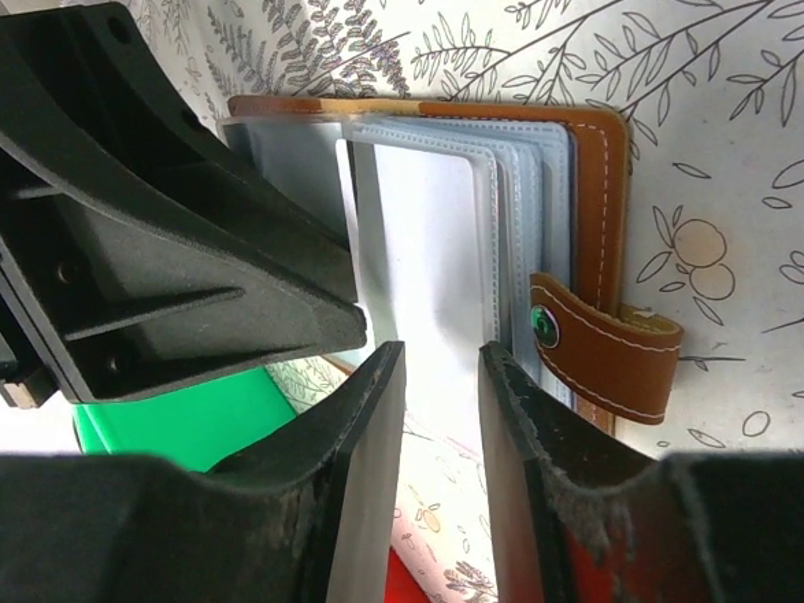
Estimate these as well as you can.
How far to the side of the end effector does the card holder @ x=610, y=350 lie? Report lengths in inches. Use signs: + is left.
-1.4
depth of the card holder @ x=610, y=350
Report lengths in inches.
4.8
